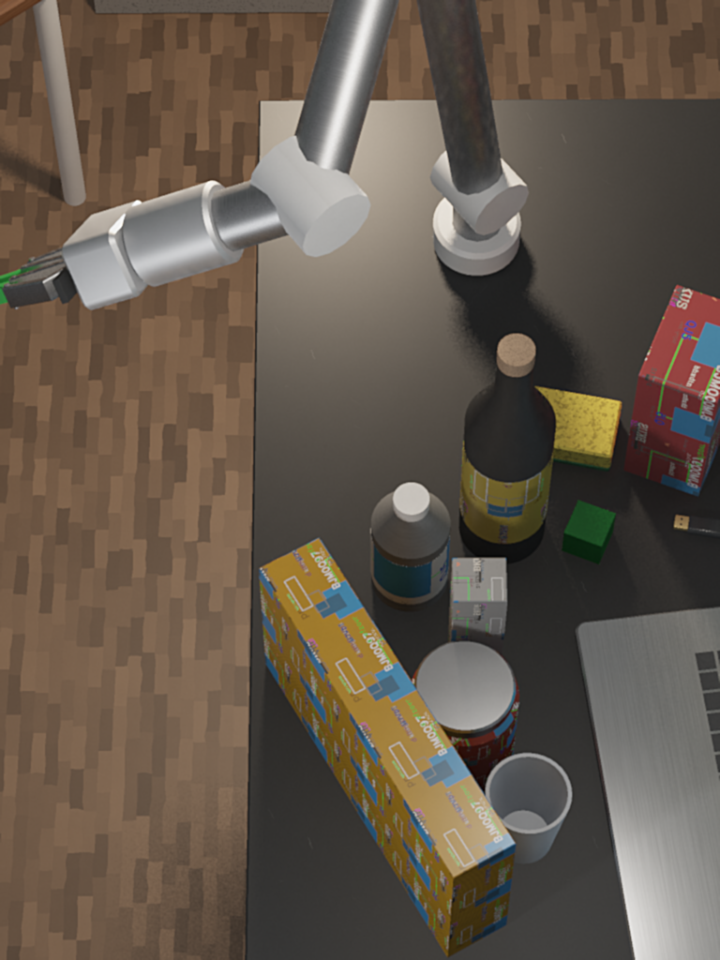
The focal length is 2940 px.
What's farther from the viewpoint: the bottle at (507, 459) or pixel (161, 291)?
Pixel (161, 291).
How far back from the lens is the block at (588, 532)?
8 ft.
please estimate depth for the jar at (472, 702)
8 ft.
